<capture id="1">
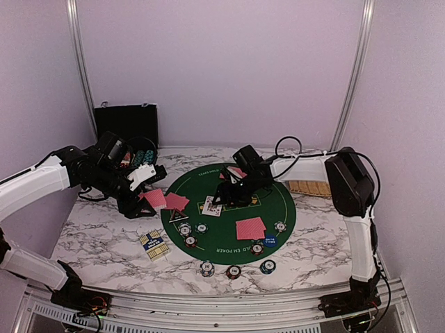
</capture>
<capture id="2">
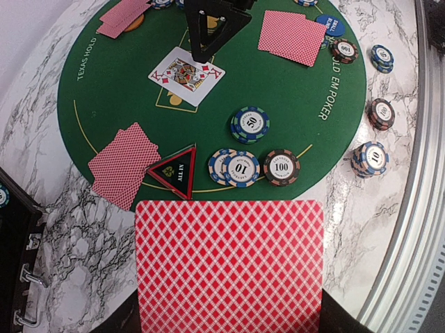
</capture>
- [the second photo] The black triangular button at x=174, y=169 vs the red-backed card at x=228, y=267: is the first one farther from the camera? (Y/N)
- Y
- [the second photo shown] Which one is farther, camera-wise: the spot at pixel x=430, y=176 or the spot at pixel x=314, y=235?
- the spot at pixel x=430, y=176
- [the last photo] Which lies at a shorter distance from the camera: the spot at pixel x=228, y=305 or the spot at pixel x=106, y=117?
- the spot at pixel x=228, y=305
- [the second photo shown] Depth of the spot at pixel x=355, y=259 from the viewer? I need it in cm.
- 24.1 centimetres
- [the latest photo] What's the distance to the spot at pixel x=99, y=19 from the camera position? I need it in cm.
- 32.2 centimetres
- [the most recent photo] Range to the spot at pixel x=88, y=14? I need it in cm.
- 33.3 centimetres
